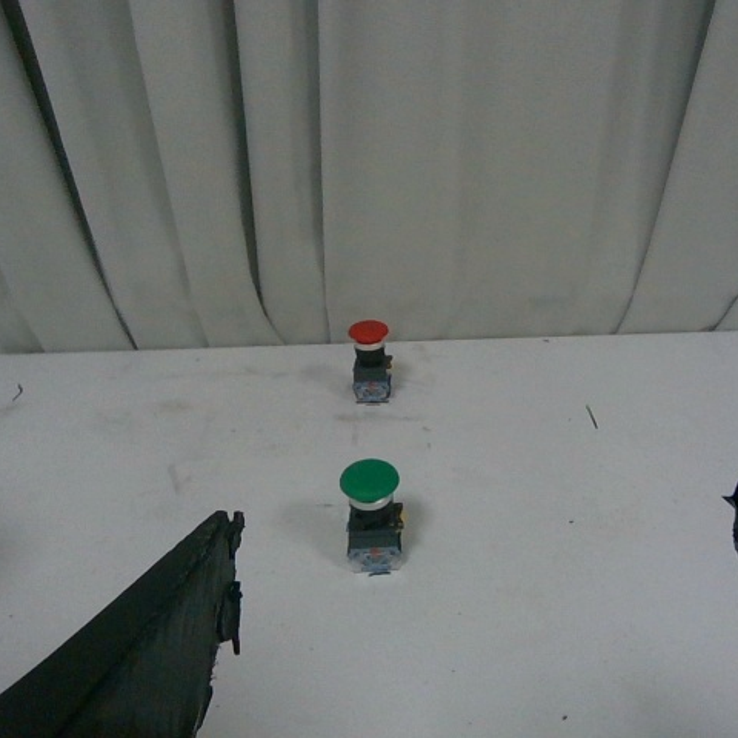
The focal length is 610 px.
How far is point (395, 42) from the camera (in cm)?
51.3
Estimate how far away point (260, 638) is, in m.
0.381
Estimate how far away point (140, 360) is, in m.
0.683
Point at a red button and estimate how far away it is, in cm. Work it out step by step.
Position in the image: (369, 331)
Opposite edges: (349, 332), (388, 332)
Apparent size = 388 - 349 = 39 px
Actual size: about 3.6 cm
Distance from the camera = focal length * actual size / apparent size = 610 * 3.6 / 39 = 56.3 cm
